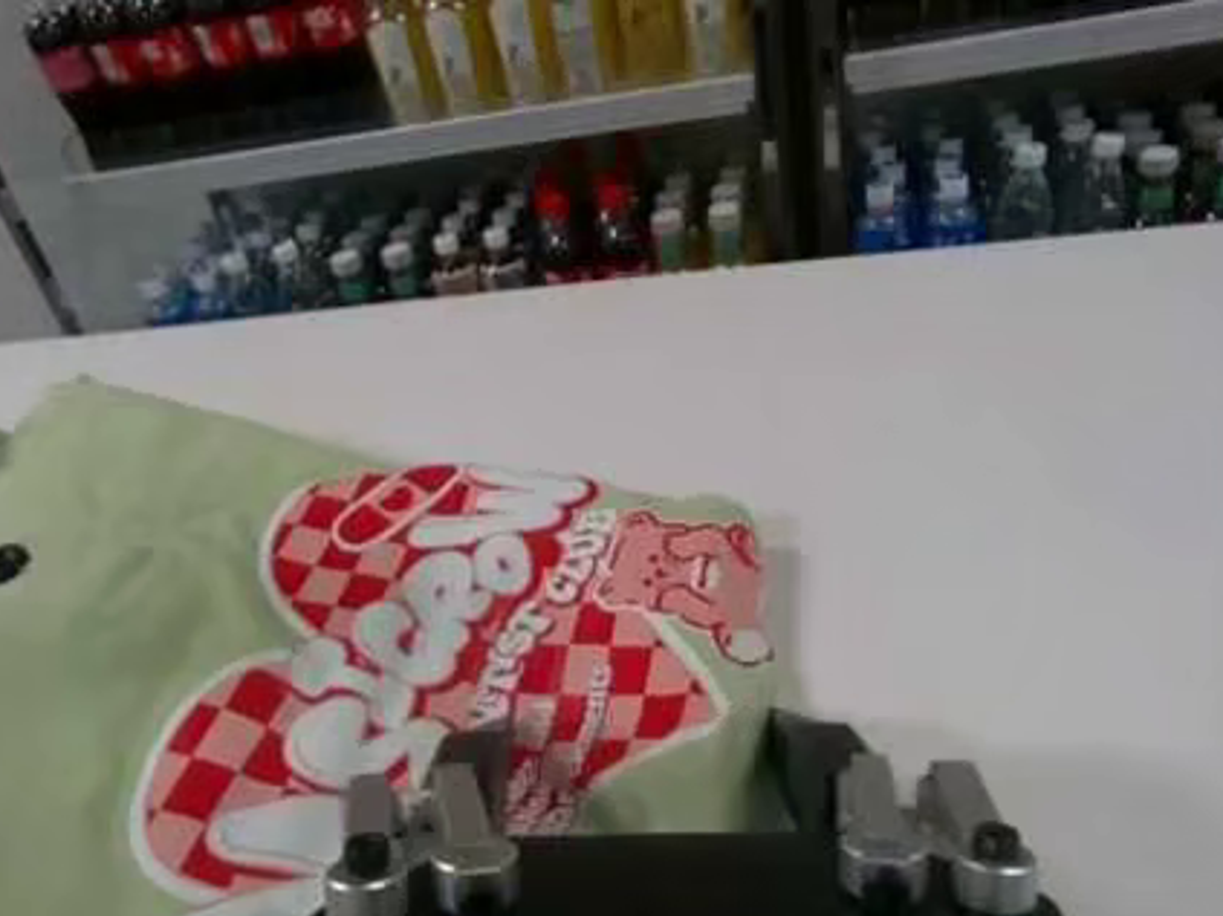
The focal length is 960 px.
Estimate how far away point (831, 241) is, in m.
1.07
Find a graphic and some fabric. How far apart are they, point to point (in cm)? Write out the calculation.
Graphic: at (432, 573), depth ≈ 28.7 cm
Fabric: at (195, 622), depth ≈ 29.8 cm
Offset in the image plane ≈ 7.8 cm
Depth offset = 29.8 − 28.7 = 1.1 cm
Total distance = √(offset in the image plane² + depth offset²) = √(7.8² + 1.1²) = 7.9 cm
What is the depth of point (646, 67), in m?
1.08
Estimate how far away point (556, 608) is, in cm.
26.4
